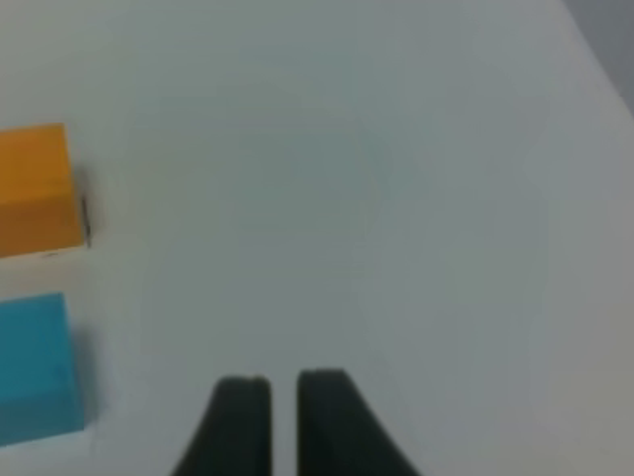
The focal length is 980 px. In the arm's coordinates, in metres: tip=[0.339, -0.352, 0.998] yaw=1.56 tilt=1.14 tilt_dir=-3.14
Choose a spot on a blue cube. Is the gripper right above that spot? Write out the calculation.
Blue cube: pixel (15, 355)
Where the gripper would land: below the picture
Error right in the picture: about -0.085 m
Error up in the picture: about 0.139 m
Picture right, in the arm's axes = (cos(yaw), sin(yaw)) = (cos(1.56), sin(1.56)) = (0.011, 1.000)
Picture up, in the arm's axes = (-sin(yaw), cos(yaw)) = (-1.000, 0.011)
Move = error right * picture right + error up * picture up = -0.085 * (0.011, 1.000) + 0.139 * (-1.000, 0.011) = (-0.140, -0.083) m
Target = tip + move = (0.339, -0.352) + (-0.140, -0.083) = (0.199, -0.435) m
Length of the move = sqrt((-0.140)^2 + (-0.083)^2) = 0.163 m
Lined up (within 0.02 m)? 0.163 >= 0.02, so no
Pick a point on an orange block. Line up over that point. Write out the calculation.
Orange block: pixel (25, 199)
Where the gripper would land: below the picture
Error right in the picture: about -0.090 m
Error up in the picture: about 0.211 m
Picture right, in the arm's axes = (cos(yaw), sin(yaw)) = (cos(1.56), sin(1.56)) = (0.011, 1.000)
Picture up, in the arm's axes = (-sin(yaw), cos(yaw)) = (-1.000, 0.011)
Move = error right * picture right + error up * picture up = -0.090 * (0.011, 1.000) + 0.211 * (-1.000, 0.011) = (-0.212, -0.088) m
Target = tip + move = (0.339, -0.352) + (-0.212, -0.088) = (0.127, -0.440) m
Length of the move = sqrt((-0.212)^2 + (-0.088)^2) = 0.230 m
Lined up to begin with (within 0.02 m)? 0.230 >= 0.02, so no
